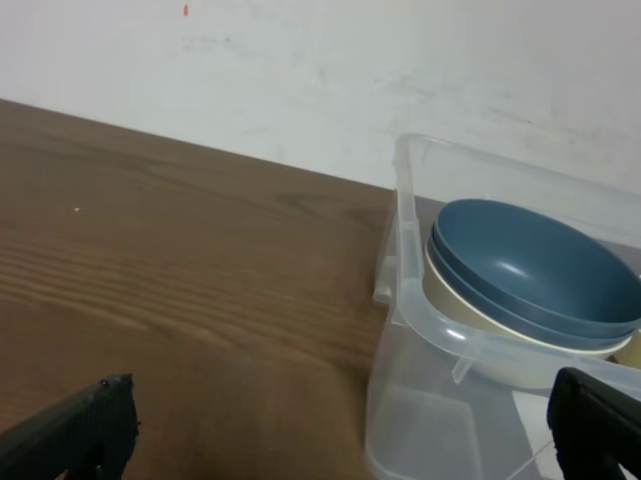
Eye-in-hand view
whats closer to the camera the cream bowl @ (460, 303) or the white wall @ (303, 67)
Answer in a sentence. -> Of the cream bowl @ (460, 303) and the white wall @ (303, 67), nearest the camera position is the cream bowl.
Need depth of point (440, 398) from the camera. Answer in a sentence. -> As far as I can tell, point (440, 398) is 7.8 inches from the camera.
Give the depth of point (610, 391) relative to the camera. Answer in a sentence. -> Point (610, 391) has a depth from the camera of 3.0 inches.
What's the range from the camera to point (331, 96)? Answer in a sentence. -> The estimated depth of point (331, 96) from the camera is 22.1 inches.
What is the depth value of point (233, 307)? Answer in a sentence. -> The distance between the lens and point (233, 307) is 14.0 inches.
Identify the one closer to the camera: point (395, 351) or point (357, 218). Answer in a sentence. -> Of point (395, 351) and point (357, 218), nearest the camera position is point (395, 351).
